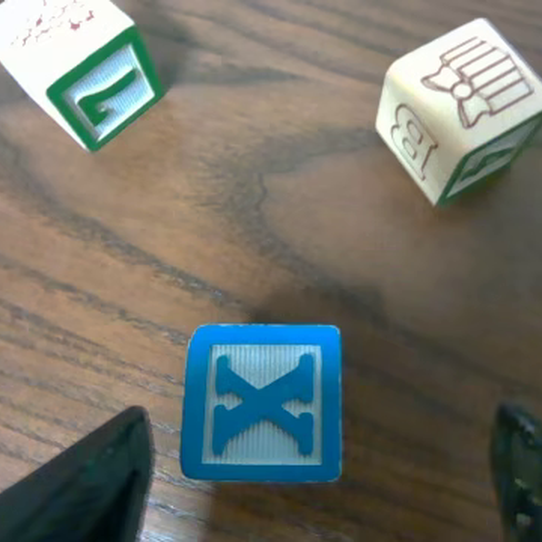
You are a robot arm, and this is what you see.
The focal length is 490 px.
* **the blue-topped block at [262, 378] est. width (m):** 0.029
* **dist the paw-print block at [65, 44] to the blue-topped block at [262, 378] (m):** 0.097
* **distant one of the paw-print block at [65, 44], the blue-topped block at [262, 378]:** paw-print block
